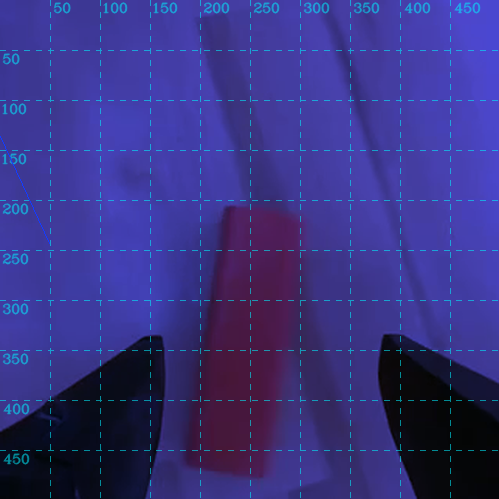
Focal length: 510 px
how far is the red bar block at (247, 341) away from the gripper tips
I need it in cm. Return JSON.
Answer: {"result_cm": 3.6}
